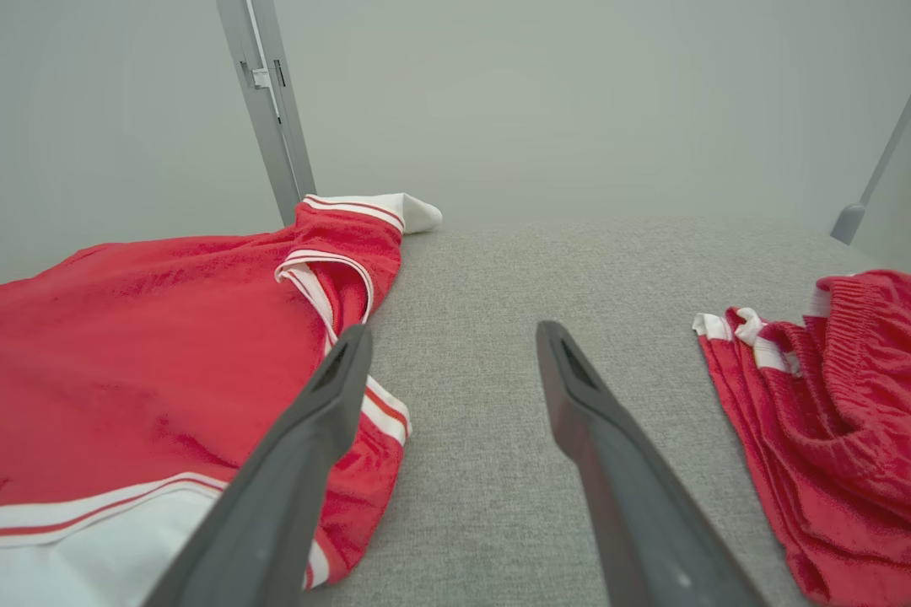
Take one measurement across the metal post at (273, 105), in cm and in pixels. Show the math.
Real size ~ 7.6 cm
Endpoints: (248, 112), (295, 99)
Apparent size = sqrt((295 - 248)**2 + (112 - 99)**2) = 49 px
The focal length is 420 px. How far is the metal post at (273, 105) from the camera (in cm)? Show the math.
Distance from the camera = focal length * real size / apparent size = 420 * 7.6 / 49 = 65.1 cm
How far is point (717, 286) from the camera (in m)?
0.301
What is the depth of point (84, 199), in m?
0.712
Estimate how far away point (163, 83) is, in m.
0.608
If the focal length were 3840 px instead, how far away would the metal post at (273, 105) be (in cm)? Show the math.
Distance from the camera = focal length * real size / apparent size = 3840 * 7.6 / 49 = 595.6 cm
